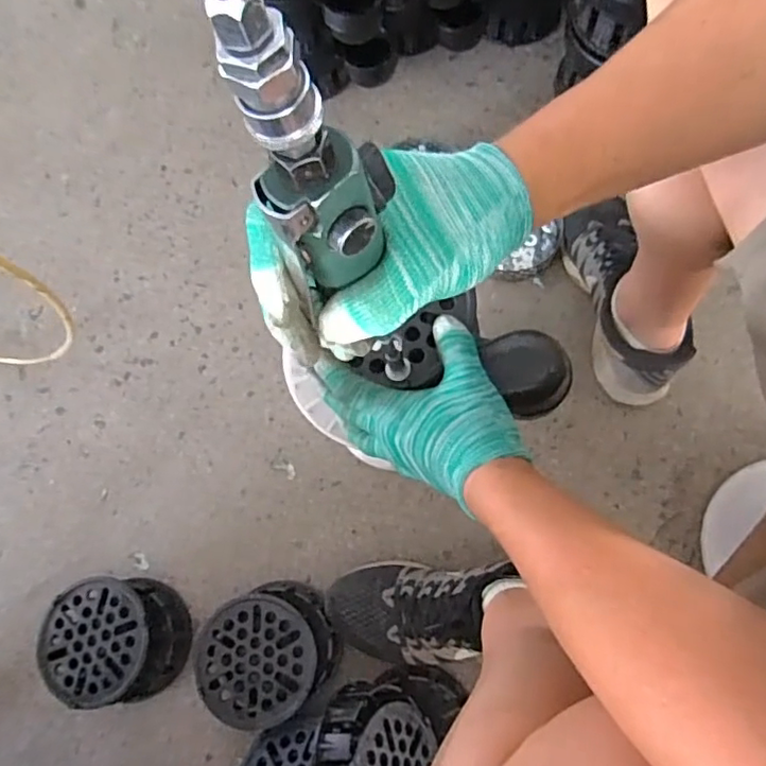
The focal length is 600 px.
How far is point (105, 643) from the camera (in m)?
0.67
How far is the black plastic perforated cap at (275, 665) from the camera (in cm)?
68.9
